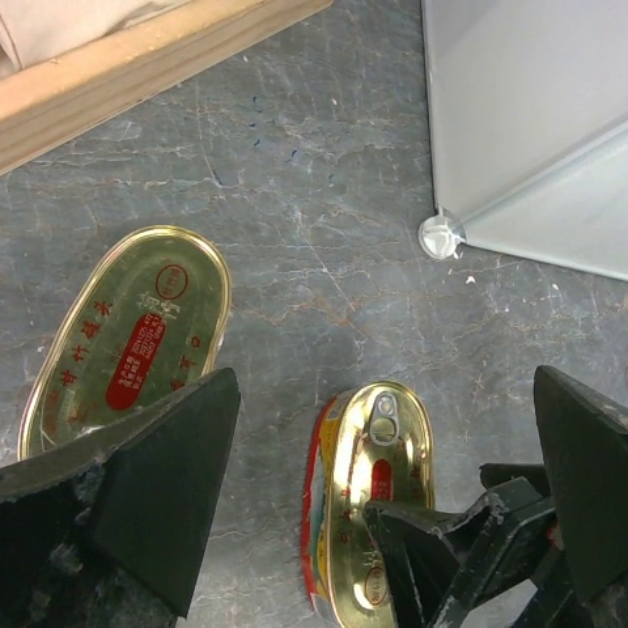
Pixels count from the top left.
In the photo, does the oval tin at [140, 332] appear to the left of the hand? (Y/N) Y.
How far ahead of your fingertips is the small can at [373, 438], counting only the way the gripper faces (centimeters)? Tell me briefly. The small can at [373, 438] is 5.9 cm ahead.
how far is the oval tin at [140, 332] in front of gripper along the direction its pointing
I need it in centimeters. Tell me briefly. Looks like 7.6 cm.
